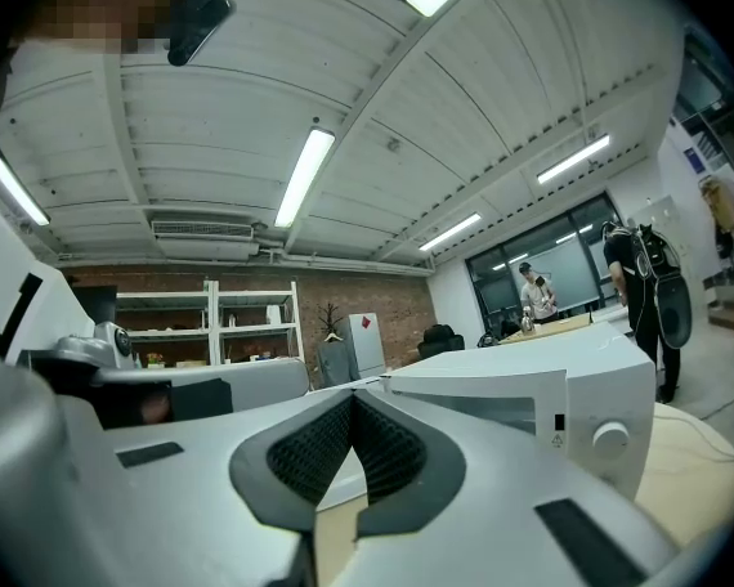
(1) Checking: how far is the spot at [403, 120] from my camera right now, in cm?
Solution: Somewhere near 148.9 centimetres.
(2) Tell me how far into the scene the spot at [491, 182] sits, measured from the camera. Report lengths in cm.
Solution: Close to 221.7 centimetres.
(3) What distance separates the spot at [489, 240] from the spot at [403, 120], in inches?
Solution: Close to 139.9 inches.
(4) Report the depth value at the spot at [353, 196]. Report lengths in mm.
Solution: It's roughly 2436 millimetres from the lens.
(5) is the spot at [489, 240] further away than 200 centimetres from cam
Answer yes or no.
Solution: Yes.
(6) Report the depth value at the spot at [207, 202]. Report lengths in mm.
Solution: Roughly 1813 millimetres.
